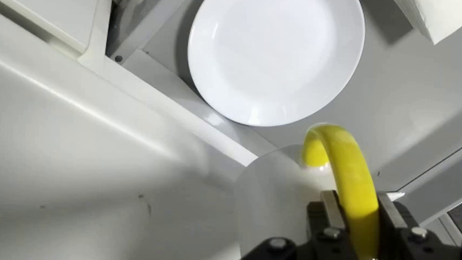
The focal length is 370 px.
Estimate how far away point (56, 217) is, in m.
0.230
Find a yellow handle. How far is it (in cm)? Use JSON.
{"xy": [330, 146], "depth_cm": 16.5}
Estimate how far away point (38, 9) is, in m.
0.206
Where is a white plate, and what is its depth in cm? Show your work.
Position in the image: (277, 34)
Edge pixels: (188, 50), (361, 50)
Span in pixels = 361 - 188 = 173 px
Actual span ≈ 18.7 cm
Depth = focal length * actual span / span in pixels = 370 * 18.7 / 173 = 40.0 cm
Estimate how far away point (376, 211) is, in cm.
14.9
